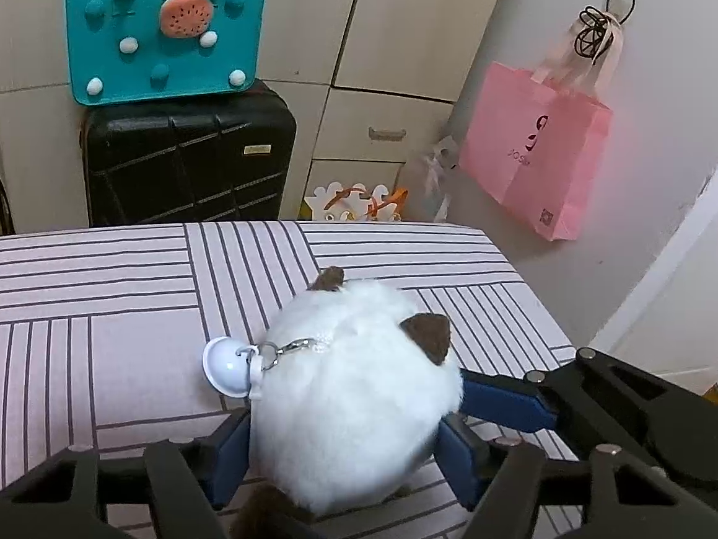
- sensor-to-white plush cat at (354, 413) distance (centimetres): 13.0
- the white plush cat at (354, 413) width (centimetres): 6.3
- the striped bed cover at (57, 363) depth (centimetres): 17.3
